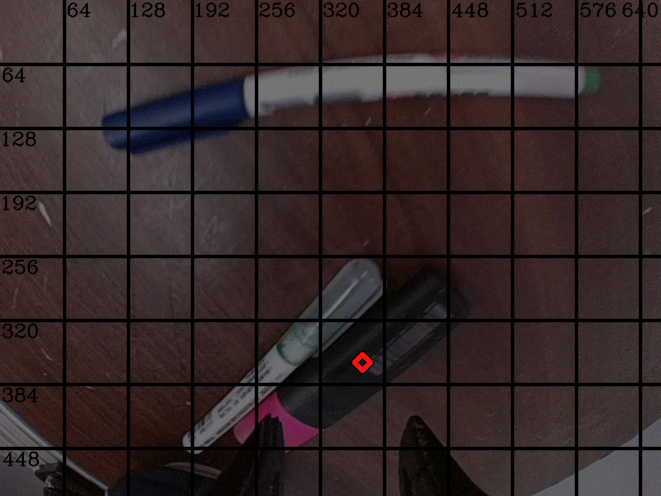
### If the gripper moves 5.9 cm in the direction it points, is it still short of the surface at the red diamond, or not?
No

